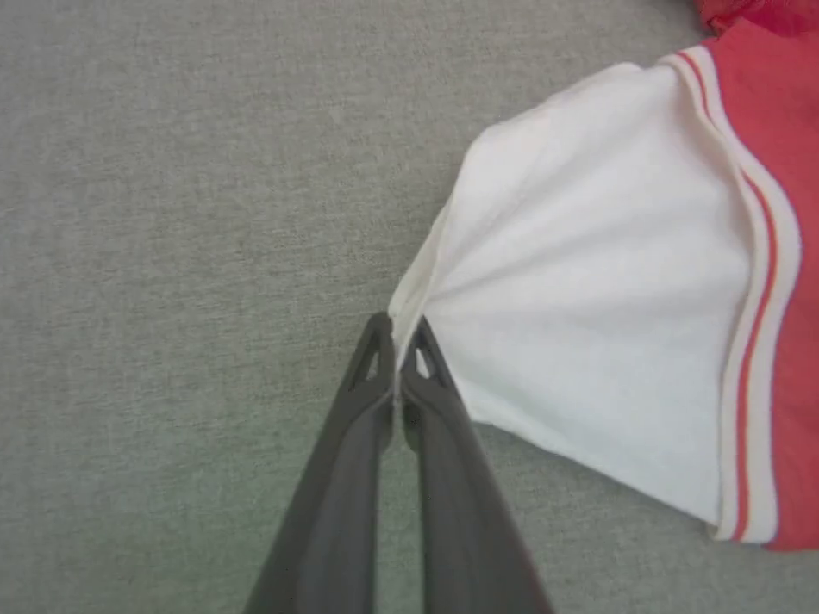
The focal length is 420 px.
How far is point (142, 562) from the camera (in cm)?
11.8
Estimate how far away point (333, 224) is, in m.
0.137
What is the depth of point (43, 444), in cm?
12.4
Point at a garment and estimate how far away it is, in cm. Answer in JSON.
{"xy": [672, 272], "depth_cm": 12.8}
